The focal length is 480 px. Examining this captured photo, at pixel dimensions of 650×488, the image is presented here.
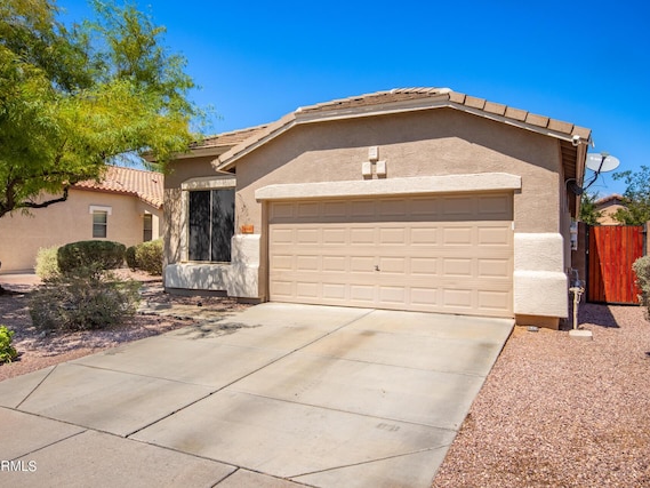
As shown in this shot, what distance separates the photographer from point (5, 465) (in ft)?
12.1

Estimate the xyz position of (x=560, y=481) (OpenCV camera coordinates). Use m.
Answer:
(1.70, 1.71, 3.48)

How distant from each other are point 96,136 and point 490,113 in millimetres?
7461

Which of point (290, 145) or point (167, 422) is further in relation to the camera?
point (290, 145)

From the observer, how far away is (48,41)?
12.1m

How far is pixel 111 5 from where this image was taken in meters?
13.6

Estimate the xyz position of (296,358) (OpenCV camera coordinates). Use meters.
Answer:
(-0.39, 1.58, 6.65)

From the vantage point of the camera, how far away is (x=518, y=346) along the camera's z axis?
24.6 ft

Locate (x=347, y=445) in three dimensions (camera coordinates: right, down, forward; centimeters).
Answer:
(19, 170, 408)

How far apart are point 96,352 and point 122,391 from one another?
6.74 feet

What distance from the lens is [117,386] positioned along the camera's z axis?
5564 mm

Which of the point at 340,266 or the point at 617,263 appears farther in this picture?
the point at 617,263

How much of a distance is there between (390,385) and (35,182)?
8304 mm

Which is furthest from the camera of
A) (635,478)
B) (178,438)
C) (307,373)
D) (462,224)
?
(462,224)

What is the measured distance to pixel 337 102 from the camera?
1051cm

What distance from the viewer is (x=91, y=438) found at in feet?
13.8

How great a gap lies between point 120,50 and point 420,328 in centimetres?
1149

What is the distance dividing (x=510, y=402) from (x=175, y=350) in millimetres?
4700

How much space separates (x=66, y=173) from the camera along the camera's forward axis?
10.2m

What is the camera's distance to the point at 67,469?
3.64 m

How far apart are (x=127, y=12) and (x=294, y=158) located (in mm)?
7386

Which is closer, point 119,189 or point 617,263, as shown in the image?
point 617,263

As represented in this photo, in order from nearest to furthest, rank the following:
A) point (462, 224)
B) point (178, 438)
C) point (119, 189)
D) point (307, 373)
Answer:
point (178, 438)
point (307, 373)
point (462, 224)
point (119, 189)
